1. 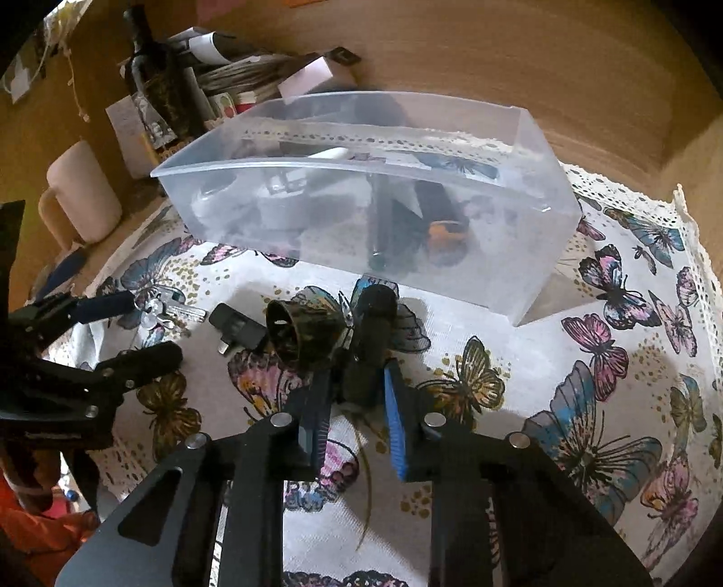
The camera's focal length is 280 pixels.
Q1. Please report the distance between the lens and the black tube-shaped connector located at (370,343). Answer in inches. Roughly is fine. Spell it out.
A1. five inches

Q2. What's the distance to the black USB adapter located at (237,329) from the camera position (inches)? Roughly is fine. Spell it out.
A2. six inches

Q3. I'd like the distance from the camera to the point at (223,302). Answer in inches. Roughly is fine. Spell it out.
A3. six inches

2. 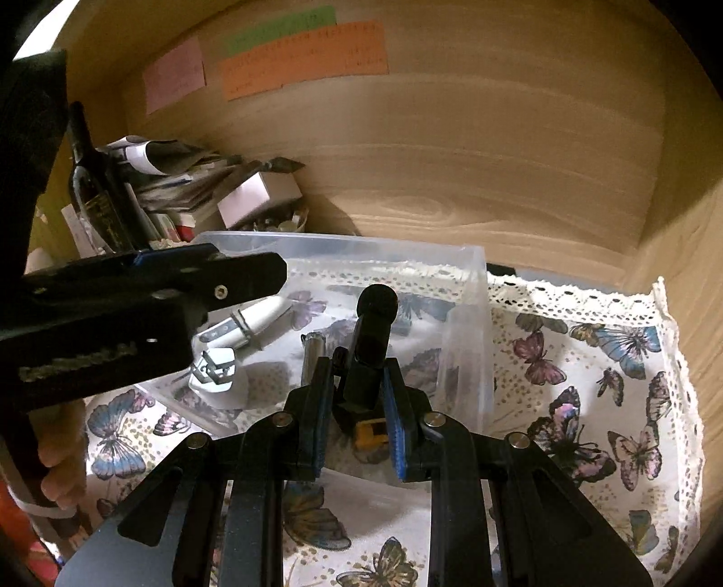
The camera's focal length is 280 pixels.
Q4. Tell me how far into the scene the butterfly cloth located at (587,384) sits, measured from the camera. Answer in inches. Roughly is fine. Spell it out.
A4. six inches

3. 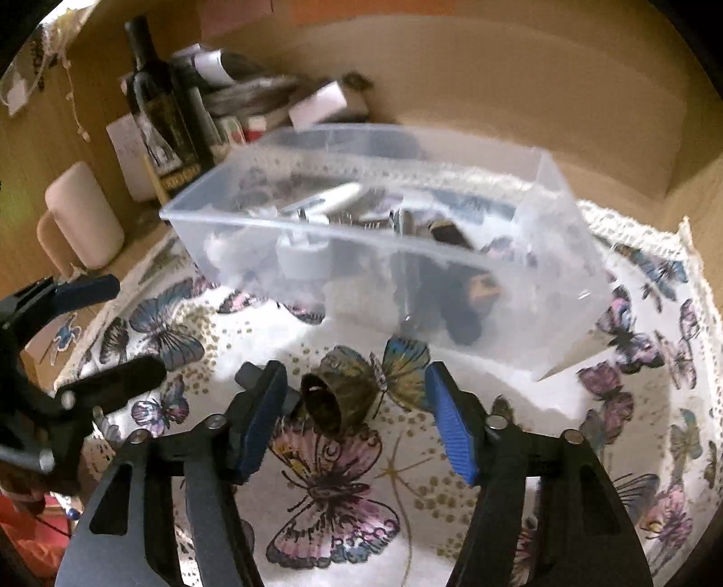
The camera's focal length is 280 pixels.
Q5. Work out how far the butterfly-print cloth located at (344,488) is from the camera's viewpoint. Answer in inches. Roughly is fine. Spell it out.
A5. four inches

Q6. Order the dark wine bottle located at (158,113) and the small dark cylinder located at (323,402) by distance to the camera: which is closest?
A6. the small dark cylinder

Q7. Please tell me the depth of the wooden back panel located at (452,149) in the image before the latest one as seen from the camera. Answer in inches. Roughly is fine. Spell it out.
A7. nine inches

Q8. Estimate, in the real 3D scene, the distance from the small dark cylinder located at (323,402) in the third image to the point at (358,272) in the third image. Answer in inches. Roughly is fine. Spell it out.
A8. three inches

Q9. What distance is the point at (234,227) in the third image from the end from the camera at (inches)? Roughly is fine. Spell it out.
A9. seven inches

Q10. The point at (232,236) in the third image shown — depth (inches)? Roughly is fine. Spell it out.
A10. six inches

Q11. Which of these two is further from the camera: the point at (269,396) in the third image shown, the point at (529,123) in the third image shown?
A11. the point at (529,123) in the third image shown

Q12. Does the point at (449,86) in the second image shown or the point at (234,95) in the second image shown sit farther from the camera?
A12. the point at (234,95) in the second image shown

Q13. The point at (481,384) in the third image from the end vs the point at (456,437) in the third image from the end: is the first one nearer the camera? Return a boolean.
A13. false

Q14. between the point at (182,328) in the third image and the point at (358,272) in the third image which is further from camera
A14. the point at (182,328) in the third image

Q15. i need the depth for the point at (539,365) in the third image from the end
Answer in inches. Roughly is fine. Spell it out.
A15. five inches

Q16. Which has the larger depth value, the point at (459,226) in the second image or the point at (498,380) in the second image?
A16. the point at (459,226) in the second image

